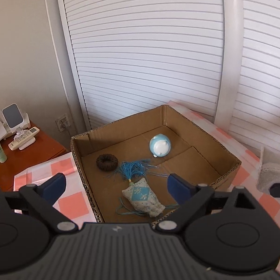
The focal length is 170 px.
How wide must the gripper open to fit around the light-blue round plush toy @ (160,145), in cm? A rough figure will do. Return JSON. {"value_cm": 5}
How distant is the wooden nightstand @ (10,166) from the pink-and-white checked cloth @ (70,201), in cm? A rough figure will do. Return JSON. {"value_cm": 33}
